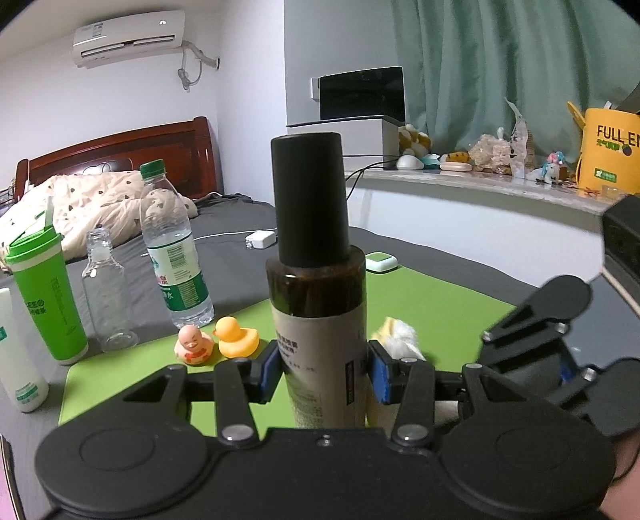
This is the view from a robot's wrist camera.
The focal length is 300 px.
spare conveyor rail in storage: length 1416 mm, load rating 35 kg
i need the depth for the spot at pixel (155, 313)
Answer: 412 mm
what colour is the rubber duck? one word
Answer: Yellow
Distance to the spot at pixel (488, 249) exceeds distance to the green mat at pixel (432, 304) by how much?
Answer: 109 mm
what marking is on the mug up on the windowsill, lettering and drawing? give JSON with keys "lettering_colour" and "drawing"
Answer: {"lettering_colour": "black", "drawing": "smiley face"}
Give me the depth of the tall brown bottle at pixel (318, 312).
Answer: 101 mm
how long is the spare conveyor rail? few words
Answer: 1416 mm
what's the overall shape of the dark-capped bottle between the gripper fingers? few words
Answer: Cylindrical with a narrower cap
